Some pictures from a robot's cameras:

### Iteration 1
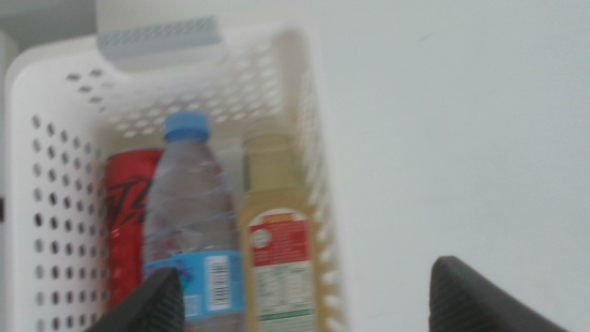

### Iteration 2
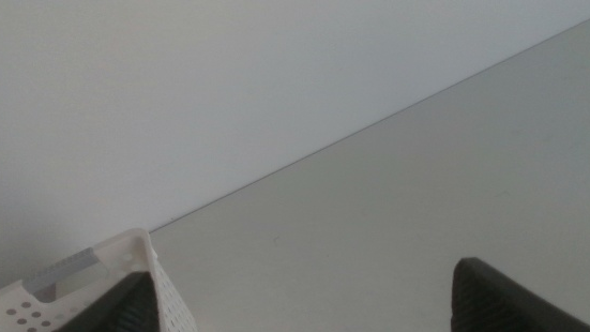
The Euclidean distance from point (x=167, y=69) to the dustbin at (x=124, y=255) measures 21.5 centimetres.
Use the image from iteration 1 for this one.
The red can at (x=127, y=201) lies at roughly 36.6 centimetres from the camera.
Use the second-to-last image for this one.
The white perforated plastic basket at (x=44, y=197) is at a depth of 30.3 centimetres.
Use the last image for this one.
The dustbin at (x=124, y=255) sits 48.8 centimetres from the camera.
